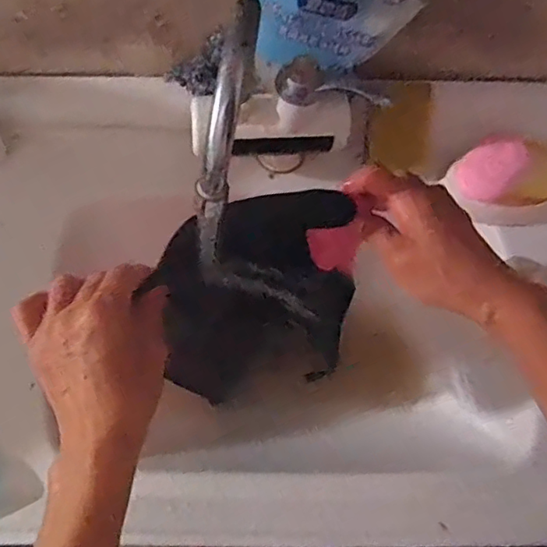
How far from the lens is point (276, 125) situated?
20.88 inches

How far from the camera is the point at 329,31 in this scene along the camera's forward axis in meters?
0.488

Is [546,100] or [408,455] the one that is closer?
[408,455]

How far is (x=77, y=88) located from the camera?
1.843ft

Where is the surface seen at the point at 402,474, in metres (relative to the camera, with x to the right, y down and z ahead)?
(0.115, 0.186, 0.528)

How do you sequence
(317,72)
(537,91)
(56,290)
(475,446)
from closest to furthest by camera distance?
(56,290) < (317,72) < (475,446) < (537,91)

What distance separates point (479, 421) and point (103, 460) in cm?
41.0

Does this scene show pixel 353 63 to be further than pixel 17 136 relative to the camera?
No

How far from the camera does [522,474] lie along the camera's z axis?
1.716 feet

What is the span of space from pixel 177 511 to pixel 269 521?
0.262 ft

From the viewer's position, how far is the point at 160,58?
0.558 meters

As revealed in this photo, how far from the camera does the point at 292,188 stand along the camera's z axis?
609mm

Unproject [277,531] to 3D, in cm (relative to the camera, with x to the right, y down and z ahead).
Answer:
(0.0, 21.6, 46.6)

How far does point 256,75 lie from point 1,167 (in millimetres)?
284

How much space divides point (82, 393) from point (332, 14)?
0.369 metres

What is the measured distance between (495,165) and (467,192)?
3.4 centimetres

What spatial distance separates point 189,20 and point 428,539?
515mm

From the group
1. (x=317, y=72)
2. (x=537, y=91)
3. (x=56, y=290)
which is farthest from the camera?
(x=537, y=91)

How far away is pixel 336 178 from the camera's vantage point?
0.615 m

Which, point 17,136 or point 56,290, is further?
point 17,136

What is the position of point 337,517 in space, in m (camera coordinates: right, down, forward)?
(0.052, 0.212, 0.489)

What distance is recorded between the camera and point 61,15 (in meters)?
0.505

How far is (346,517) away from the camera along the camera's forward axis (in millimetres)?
492
